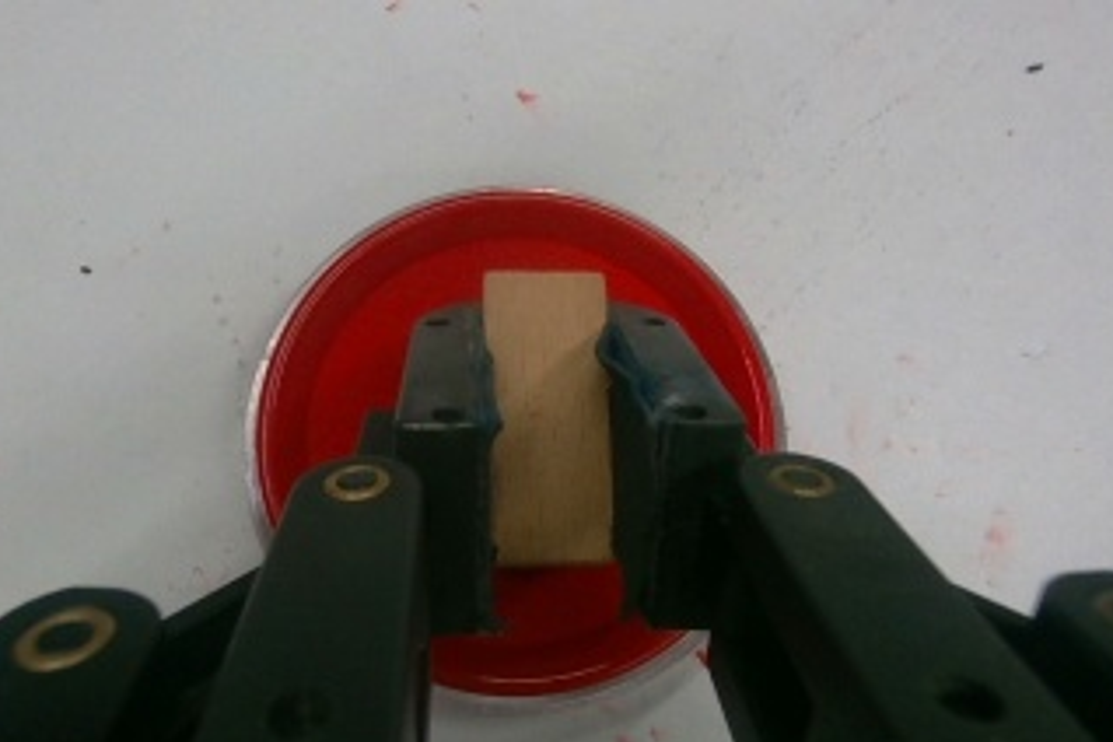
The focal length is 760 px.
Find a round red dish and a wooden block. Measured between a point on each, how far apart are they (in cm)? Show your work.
Round red dish: at (411, 271), depth ≈ 12.1 cm
Wooden block: at (544, 306), depth ≈ 10.2 cm
Gap across the image ≈ 2.2 cm
Depth gap = 12.1 - 10.2 = 1.9 cm
Distance = √(gap across the image² + depth gap²) = √(2.2² + 1.9²) = 2.9 cm
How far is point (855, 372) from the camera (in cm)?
12.9
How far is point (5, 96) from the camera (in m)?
0.142
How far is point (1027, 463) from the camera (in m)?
0.126
